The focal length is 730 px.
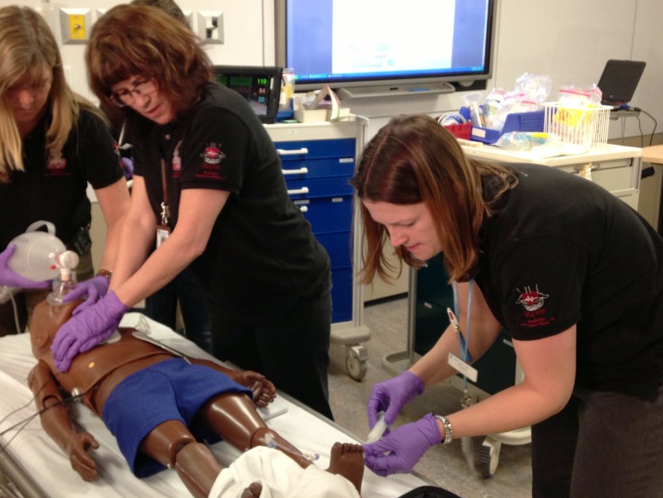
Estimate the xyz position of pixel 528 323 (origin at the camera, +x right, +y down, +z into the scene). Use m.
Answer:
(0.29, 0.11, 1.09)

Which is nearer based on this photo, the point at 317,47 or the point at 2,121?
the point at 2,121

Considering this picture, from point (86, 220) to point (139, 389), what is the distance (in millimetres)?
800

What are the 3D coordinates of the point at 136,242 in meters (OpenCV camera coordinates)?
(-0.48, -0.02, 1.77)

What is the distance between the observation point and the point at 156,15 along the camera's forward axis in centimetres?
140

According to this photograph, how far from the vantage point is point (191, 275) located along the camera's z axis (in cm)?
195

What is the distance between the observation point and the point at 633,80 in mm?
4332

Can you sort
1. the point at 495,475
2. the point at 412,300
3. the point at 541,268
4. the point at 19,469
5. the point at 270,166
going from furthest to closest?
the point at 412,300
the point at 495,475
the point at 270,166
the point at 19,469
the point at 541,268

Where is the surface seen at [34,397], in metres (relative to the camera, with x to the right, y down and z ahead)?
(-0.63, 0.31, 1.53)

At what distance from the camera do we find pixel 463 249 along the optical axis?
1.10 metres

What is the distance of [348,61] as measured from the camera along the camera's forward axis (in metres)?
3.54

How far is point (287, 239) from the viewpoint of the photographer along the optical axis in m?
1.62

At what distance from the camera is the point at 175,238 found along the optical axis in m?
1.48

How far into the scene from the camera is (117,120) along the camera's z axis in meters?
1.77

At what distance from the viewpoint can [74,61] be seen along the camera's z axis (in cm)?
284

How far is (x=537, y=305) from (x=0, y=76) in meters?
1.26

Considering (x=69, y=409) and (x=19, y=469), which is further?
(x=69, y=409)

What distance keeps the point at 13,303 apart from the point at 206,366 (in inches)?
30.8

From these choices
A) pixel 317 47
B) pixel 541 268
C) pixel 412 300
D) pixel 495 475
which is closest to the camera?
pixel 541 268

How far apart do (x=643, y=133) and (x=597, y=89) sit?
2694 mm

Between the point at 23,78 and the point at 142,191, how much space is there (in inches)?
14.5

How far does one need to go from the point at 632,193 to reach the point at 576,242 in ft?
5.53

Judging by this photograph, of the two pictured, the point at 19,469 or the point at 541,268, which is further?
the point at 19,469
